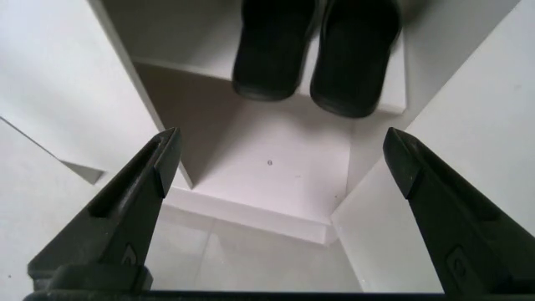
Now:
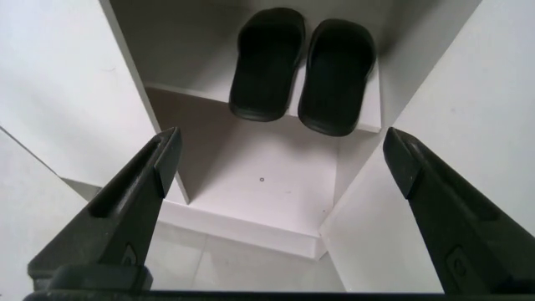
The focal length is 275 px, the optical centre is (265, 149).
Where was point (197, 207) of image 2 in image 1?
[202, 192]
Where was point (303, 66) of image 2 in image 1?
[317, 37]
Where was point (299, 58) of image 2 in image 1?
[312, 28]
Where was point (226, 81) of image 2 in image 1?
[229, 56]
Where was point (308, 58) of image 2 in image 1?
[322, 27]
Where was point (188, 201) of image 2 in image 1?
[192, 186]
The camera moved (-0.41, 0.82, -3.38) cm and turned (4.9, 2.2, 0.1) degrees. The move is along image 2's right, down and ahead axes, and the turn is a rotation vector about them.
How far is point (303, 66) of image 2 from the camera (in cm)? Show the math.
Same point in image 1: (317, 37)
Lens distortion: small
Corrected for the turn = (317, 37) rotated by (-4.9, -2.2, -0.1) degrees = (305, 64)
Disparity in x = 305 - 303 = 2 px, too small to triangulate
Depth: about 35.1 cm
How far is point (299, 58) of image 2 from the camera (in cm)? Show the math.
Same point in image 1: (312, 28)
Lens distortion: small
Corrected for the turn = (312, 28) rotated by (-4.9, -2.2, -0.1) degrees = (300, 56)
Disparity in y = 56 - 58 = -2 px, too small to triangulate
Depth: about 35.0 cm
